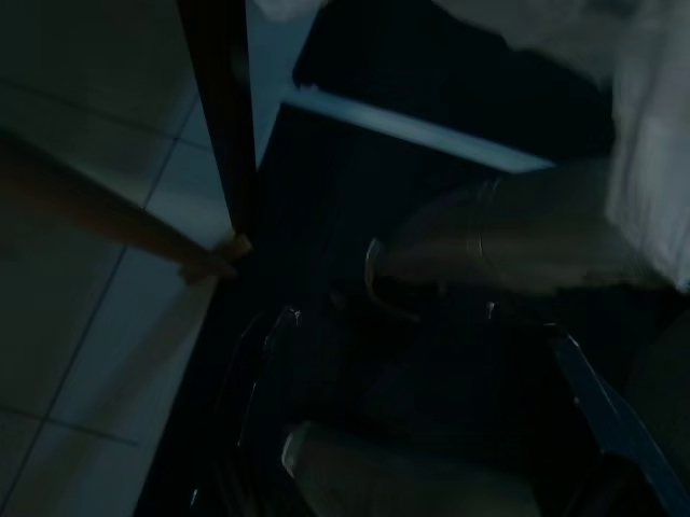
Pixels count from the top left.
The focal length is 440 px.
At which pixel can you see a table leg, and how far away, in inches? x=221, y=130, 21 inches
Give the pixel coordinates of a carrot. There isn't a carrot in this view.
Compute the depth of the surface at x=115, y=313 in camera coordinates. Round it. around 30 inches
